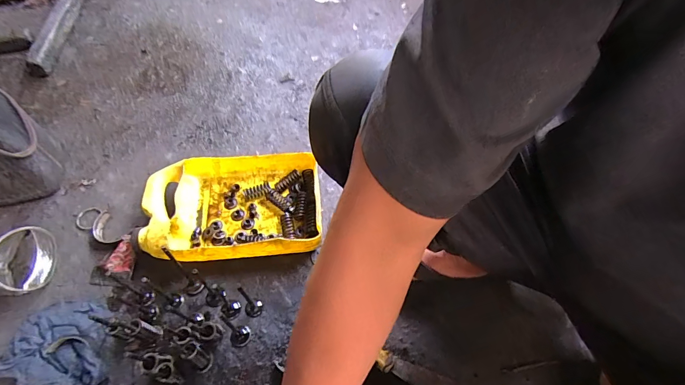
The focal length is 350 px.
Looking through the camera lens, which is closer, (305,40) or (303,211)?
(303,211)

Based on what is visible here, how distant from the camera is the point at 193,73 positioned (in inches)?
32.04

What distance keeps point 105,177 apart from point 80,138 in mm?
115

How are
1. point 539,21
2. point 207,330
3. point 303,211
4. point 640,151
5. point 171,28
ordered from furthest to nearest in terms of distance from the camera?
point 171,28, point 303,211, point 207,330, point 640,151, point 539,21

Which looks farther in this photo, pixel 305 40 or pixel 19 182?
pixel 305 40

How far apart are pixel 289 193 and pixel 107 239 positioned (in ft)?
1.03

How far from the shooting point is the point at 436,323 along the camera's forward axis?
0.56 meters

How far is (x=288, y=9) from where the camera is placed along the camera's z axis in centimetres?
96.7

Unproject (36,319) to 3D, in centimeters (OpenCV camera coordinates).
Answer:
(-45.4, 18.8, 52.2)

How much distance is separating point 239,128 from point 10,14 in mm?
698

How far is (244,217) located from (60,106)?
1.601 feet

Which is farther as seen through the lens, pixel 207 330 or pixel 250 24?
pixel 250 24

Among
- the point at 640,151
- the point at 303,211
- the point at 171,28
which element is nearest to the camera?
the point at 640,151

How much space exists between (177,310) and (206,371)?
10.5cm

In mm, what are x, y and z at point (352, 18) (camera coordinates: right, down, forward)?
(29, -479, 972)

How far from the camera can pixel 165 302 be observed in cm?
54.7

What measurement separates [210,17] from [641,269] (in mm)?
1008

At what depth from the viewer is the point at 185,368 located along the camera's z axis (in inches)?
19.73

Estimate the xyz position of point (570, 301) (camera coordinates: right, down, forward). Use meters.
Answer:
(0.233, 0.112, 0.359)

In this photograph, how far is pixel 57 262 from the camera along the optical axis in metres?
0.57

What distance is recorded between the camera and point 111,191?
0.65 m

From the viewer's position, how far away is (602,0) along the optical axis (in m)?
0.14

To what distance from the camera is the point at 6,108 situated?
0.54 meters
